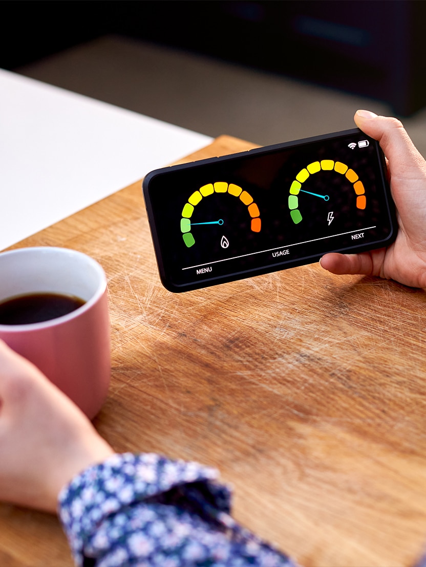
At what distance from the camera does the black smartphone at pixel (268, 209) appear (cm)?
64.9
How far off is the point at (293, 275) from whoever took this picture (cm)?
69.0
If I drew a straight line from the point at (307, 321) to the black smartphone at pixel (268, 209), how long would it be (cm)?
7.5
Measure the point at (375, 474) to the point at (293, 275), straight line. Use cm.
18.6
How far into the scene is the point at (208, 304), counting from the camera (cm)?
66.7
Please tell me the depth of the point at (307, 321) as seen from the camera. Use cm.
64.6
